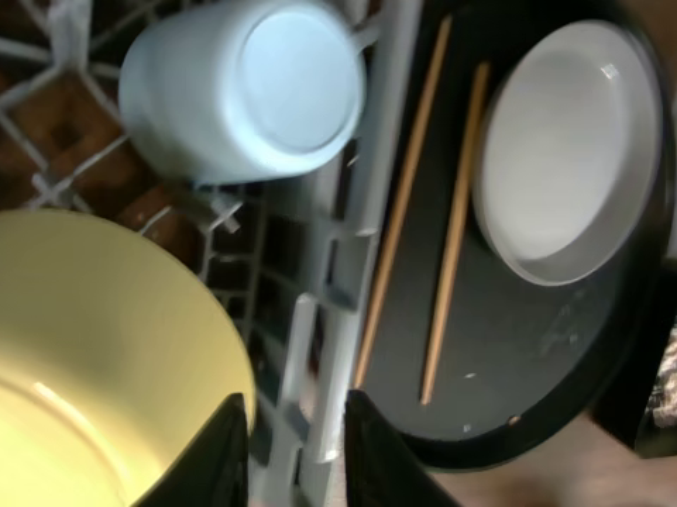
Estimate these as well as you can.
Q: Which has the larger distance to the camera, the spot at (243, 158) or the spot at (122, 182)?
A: The spot at (122, 182) sits farther back.
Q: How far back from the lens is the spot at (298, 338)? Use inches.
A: That's 8.2 in.
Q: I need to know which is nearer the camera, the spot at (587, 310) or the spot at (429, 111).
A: I'd say the spot at (429, 111).
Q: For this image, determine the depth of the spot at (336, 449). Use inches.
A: 7.4 in or so.
